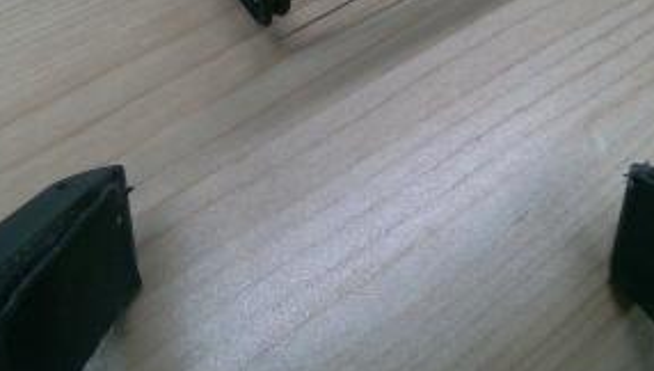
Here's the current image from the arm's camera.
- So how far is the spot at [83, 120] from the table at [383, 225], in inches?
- Around 2.9 inches.
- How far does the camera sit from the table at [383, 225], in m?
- Around 0.106 meters.
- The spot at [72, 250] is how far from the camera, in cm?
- Around 6.7 centimeters.
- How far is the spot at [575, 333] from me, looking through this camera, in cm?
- Around 9.7 centimeters.
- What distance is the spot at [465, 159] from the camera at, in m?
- Around 0.112 meters.
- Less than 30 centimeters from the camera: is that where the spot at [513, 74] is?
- Yes.
